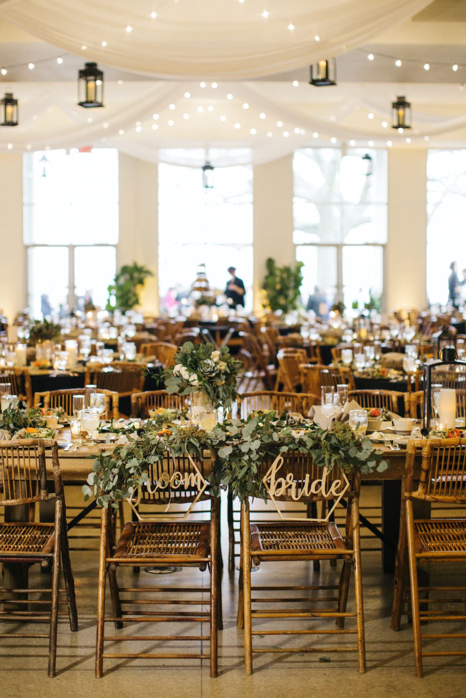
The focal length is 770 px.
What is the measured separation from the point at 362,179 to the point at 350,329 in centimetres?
798

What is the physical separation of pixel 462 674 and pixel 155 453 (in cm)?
141

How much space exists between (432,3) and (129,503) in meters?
7.37

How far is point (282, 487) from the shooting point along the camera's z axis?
2.94m

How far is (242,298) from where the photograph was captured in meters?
14.3

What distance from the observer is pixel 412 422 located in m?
3.73

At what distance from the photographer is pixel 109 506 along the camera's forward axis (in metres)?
3.00

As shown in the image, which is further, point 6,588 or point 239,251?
point 239,251

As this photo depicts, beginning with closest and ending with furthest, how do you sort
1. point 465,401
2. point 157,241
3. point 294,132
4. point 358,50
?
point 465,401 < point 358,50 < point 294,132 < point 157,241

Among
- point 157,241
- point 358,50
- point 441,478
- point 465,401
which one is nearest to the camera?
point 441,478

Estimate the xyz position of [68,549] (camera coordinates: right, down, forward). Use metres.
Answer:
(-0.71, 0.86, 3.30)

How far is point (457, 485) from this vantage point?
121 inches

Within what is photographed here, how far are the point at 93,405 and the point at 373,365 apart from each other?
3541 millimetres

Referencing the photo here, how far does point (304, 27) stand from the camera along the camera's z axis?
18.9ft

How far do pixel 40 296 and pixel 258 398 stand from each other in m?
12.2

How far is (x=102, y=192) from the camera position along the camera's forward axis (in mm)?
16094

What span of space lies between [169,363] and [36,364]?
1.32 m

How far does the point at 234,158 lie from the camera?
40.4 ft

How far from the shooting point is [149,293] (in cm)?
1636

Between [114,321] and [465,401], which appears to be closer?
[465,401]

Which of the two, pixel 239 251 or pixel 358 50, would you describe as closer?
pixel 358 50

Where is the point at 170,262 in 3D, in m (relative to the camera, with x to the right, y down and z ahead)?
(-1.34, -1.86, 16.50)

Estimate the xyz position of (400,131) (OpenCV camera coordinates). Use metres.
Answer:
(2.01, -2.62, 9.22)
